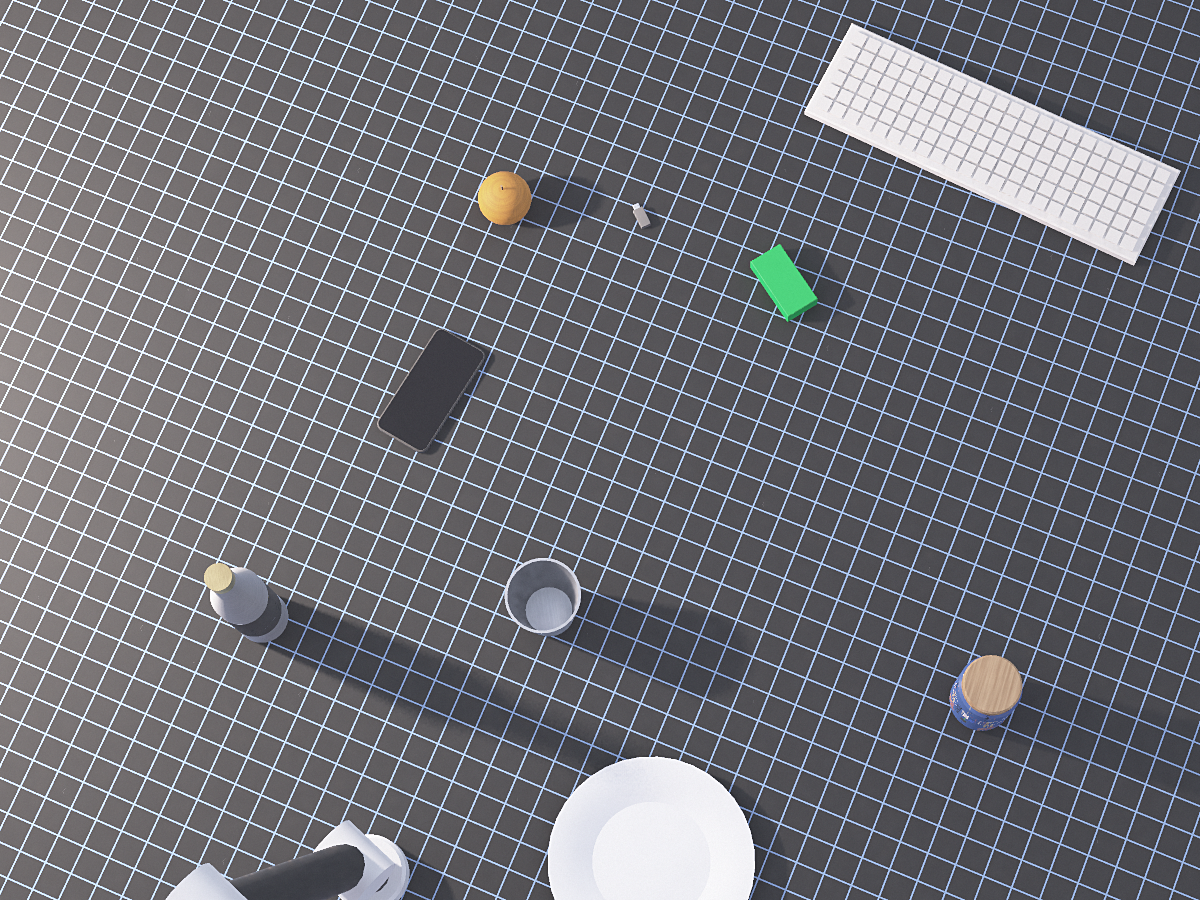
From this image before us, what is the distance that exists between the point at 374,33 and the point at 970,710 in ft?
3.645

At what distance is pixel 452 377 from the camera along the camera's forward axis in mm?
2582

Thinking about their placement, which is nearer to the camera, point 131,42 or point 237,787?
point 237,787

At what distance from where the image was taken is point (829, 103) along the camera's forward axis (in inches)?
103.77

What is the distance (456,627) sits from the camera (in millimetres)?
2512

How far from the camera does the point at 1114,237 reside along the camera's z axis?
2571mm

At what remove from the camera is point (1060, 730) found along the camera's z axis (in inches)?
96.16

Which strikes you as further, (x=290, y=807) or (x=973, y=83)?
(x=973, y=83)

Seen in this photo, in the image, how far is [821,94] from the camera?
264.3cm

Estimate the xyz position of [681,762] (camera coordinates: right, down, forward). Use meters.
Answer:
(0.091, 0.350, 2.439)

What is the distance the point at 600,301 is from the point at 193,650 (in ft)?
2.067

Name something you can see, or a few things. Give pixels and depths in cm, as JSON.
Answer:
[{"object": "bottle", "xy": [246, 602], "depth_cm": 236.7}, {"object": "phone", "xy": [431, 390], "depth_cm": 257.9}]

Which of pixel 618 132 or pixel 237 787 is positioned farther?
pixel 618 132

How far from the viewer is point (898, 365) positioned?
2.563m

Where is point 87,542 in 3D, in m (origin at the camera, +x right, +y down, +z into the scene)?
(-0.603, 0.109, 2.563)

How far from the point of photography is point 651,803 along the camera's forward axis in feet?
8.015

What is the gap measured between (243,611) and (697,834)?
56.1 centimetres

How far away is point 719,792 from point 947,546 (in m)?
0.387
